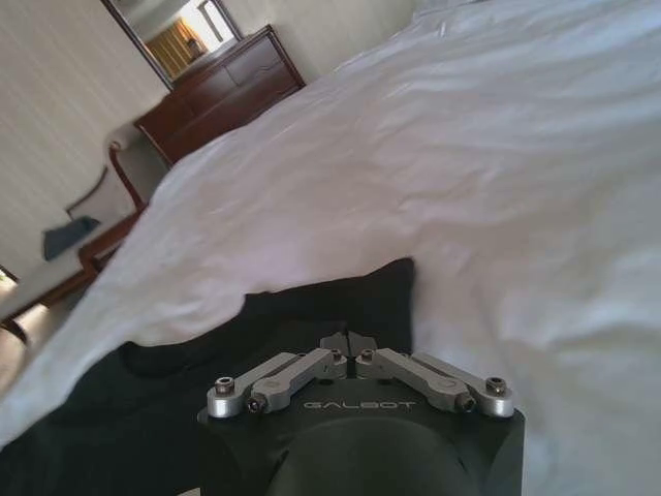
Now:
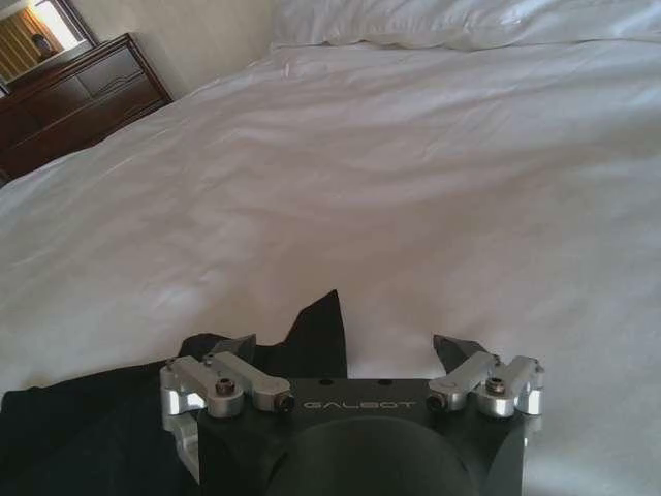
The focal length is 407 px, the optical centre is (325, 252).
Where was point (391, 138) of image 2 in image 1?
[602, 65]
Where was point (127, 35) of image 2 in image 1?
[269, 26]
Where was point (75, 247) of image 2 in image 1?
[262, 195]
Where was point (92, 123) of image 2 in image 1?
[237, 110]
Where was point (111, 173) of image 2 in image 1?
[277, 138]
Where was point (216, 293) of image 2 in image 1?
[420, 218]
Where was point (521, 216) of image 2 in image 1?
out of view
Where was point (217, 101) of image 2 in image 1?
[371, 68]
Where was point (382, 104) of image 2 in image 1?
[582, 35]
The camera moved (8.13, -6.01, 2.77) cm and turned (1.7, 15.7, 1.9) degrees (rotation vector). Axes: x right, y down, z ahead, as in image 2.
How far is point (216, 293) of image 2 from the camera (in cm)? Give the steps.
Match in image 1: (420, 218)
Lens distortion: small
With the camera's turn undone = (420, 218) rotated by (-1.7, -15.7, -1.9) degrees = (306, 230)
Parallax in x = 306 − 216 = 90 px
Pixels from centre = 306 − 325 = -19 px
Depth = (focal length × move right − pixels from centre × move ahead) / parallax = (407 × 8.13 − (-19) × 2.77) / 90 = (3308.91 − (-52.63)) / 90 = 3361.54 / 90 = 37.4 cm
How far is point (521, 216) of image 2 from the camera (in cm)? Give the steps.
Match in image 1: out of view, so can't triangulate
Depth by eye ≈ 26.3 cm
